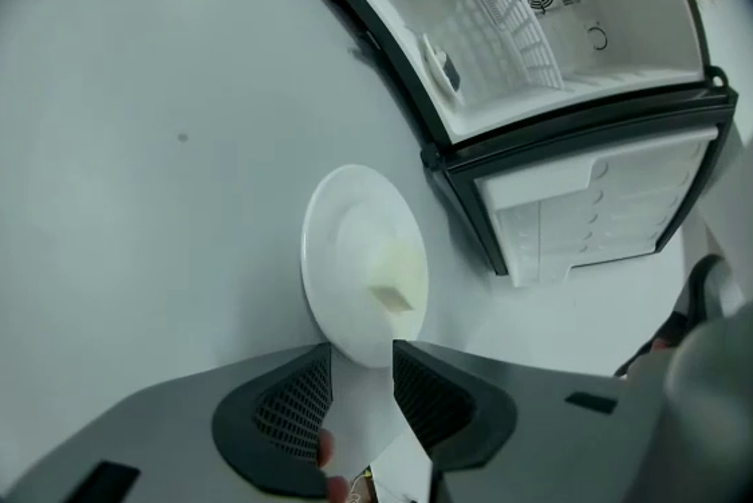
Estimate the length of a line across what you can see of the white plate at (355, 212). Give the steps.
Actual size ≈ 14.8 cm
Opposite edges: (364, 166), (364, 364)
Apparent size = 364 - 166 = 198 px
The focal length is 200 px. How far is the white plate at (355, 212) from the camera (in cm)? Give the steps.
Depth = focal length * actual size / apparent size = 200 * 14.8 / 198 = 14.9 cm
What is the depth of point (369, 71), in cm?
22.6
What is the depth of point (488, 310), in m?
0.454
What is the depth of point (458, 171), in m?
0.246
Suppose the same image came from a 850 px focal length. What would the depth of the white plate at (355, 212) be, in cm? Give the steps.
Depth = focal length * actual size / apparent size = 850 * 14.8 / 198 = 63.5 cm
